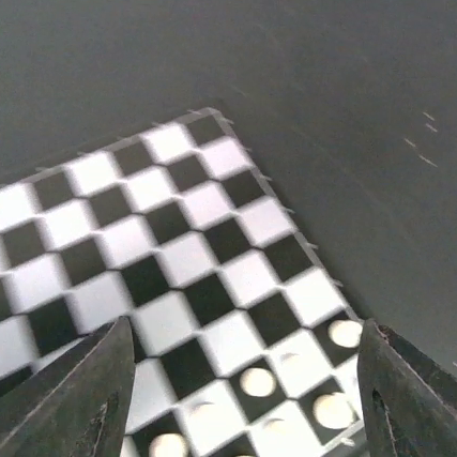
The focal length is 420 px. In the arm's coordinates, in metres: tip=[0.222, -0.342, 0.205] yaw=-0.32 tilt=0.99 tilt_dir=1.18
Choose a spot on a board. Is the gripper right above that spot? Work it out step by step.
Board: at (167, 233)
Going straight down, the gripper lands at: (217, 412)
Gap right in the image ≈ -0.040 m
Gap up in the image ≈ 0.113 m
Image right, in the arm's axes = (cos(yaw), sin(yaw)) = (cos(-0.32), sin(-0.32)) = (0.949, -0.315)
Image up, in the arm's axes = (-sin(yaw), cos(yaw)) = (0.315, 0.949)
Move = gap right × image right + gap up × image up = -0.040 × (0.949, -0.315) + 0.113 × (0.315, 0.949) = (-0.002, 0.120) m
Goal = tip + move = (0.222, -0.342) + (-0.002, 0.120) = (0.220, -0.222) m
Length of the move = √((-0.002)² + 0.120²) = 0.120 m
Lined up (within 0.02 m)? 0.120 ≥ 0.02, so no
